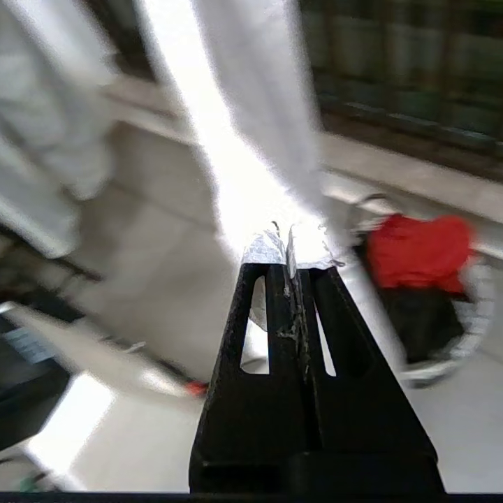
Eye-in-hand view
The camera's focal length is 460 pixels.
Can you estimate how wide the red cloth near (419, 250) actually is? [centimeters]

13.8 cm

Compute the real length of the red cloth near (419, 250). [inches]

7.9 in

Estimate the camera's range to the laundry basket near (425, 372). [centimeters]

84.0 cm

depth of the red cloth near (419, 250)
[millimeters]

929 mm

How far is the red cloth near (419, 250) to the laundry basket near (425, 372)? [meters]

0.244 m

